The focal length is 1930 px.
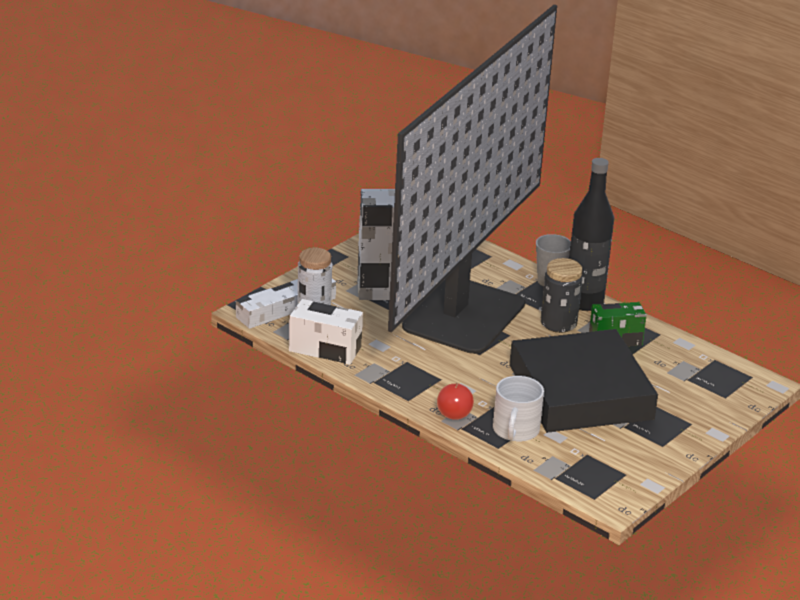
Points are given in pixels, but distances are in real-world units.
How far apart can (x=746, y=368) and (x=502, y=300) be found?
1.562 feet

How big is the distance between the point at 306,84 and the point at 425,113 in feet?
10.948

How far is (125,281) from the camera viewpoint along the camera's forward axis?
17.584 feet

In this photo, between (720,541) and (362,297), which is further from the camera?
(720,541)

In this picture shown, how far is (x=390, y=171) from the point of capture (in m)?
5.973

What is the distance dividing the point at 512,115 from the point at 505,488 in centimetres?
136.9

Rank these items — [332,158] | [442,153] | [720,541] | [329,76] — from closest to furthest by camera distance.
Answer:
1. [442,153]
2. [720,541]
3. [332,158]
4. [329,76]

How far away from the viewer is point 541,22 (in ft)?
11.569

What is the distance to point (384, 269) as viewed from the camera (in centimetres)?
361.7

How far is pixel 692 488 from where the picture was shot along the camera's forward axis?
467.9cm

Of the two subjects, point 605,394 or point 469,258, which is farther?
point 469,258

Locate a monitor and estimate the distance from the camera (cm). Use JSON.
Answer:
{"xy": [468, 191], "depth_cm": 344.1}

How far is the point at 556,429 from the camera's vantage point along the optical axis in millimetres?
3316

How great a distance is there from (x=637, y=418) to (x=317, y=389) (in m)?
1.727

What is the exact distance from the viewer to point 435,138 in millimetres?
3234

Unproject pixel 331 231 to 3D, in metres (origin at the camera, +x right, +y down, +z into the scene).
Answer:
(-0.201, -0.201, 5.645)

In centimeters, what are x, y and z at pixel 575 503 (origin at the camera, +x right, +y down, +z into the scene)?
(28.7, 33.3, 315.3)

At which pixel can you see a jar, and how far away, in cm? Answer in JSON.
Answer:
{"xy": [561, 295], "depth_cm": 353.5}

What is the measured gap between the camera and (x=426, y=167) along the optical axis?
10.613ft
